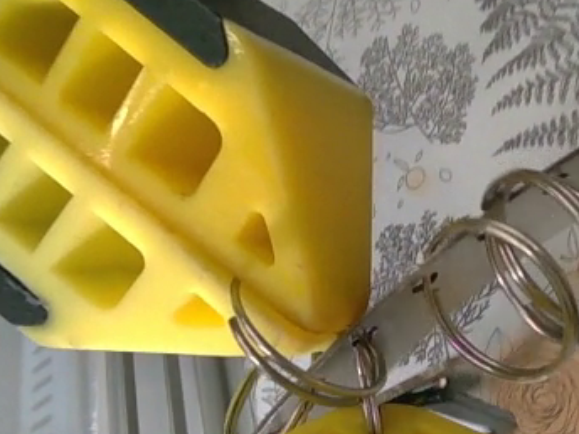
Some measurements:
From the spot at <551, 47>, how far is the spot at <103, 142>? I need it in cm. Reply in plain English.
The distance is about 20.3 centimetres.
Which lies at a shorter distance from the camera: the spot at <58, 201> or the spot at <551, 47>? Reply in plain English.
The spot at <58, 201> is closest.
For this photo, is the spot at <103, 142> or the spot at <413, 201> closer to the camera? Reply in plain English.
The spot at <103, 142> is the nearer one.
